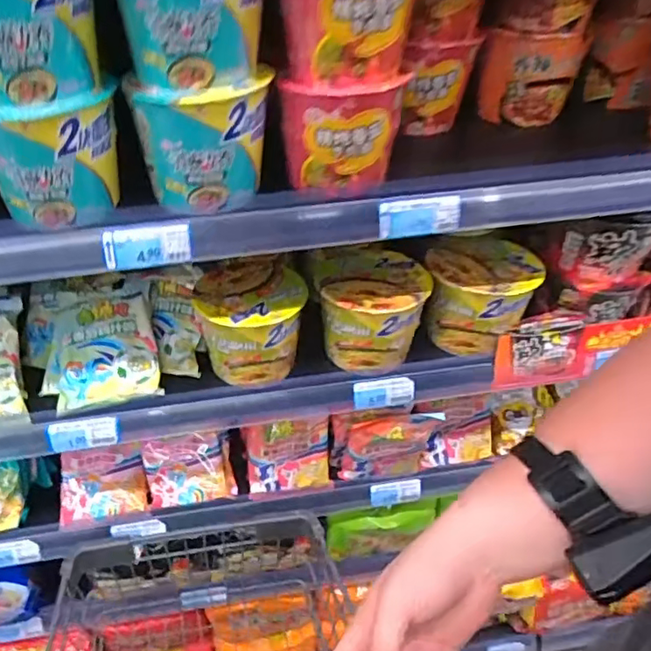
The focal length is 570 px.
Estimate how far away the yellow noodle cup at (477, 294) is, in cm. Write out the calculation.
Edge pixels: (425, 266), (544, 266)
Actual size ≈ 15.4 cm
Size in the image = 544 - 425 = 119 px
Depth = focal length × actual size / size in the image = 570 × 15.4 / 119 = 73.8 cm
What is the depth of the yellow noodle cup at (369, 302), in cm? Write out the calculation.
Edge pixels: (312, 285), (433, 285)
Actual size ≈ 15.4 cm
Size in the image = 433 - 312 = 121 px
Depth = focal length × actual size / size in the image = 570 × 15.4 / 121 = 72.5 cm
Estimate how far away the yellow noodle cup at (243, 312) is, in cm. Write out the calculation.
Edge pixels: (249, 257), (249, 387)
Actual size ≈ 16.2 cm
Size in the image = 387 - 257 = 130 px
Depth = focal length × actual size / size in the image = 570 × 16.2 / 130 = 71.0 cm
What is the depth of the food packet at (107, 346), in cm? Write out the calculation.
Edge pixels: (101, 297), (101, 406)
Actual size ≈ 13.7 cm
Size in the image = 406 - 297 = 109 px
Depth = focal length × actual size / size in the image = 570 × 13.7 / 109 = 71.6 cm
